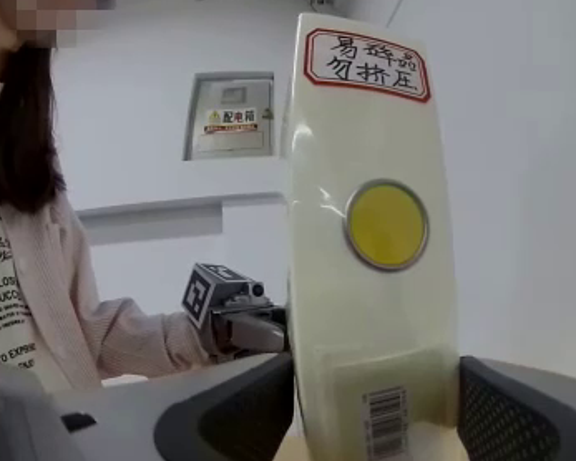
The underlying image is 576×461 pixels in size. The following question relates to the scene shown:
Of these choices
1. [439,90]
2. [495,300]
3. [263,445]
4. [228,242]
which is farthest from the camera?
[228,242]

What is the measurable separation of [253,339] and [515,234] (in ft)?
1.778

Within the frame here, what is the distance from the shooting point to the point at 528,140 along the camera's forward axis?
0.328m

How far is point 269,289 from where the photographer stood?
117.8 centimetres

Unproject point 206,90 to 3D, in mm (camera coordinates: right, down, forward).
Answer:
(-487, -759, 1346)

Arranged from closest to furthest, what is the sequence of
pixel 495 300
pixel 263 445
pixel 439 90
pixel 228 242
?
pixel 263 445 → pixel 495 300 → pixel 439 90 → pixel 228 242

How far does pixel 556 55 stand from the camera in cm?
22.1

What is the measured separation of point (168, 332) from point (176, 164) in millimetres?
1054

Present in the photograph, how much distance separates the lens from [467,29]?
0.436 metres

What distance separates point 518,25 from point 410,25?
52.5cm

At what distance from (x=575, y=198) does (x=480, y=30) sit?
0.483m

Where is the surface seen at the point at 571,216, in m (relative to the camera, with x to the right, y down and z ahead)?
(0.479, -0.024, 0.252)

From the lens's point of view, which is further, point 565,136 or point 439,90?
point 439,90

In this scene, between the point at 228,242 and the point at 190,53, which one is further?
the point at 190,53

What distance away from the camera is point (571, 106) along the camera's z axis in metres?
0.219

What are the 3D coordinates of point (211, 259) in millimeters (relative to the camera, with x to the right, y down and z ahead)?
(-373, 139, 1273)

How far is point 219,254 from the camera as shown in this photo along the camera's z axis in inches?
50.15

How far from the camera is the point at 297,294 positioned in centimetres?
7.6

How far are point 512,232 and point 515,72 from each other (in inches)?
14.36

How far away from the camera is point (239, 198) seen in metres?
1.236

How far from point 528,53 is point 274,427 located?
665mm

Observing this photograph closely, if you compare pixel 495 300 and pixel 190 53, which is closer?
pixel 495 300

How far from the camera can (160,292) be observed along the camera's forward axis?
4.113 ft
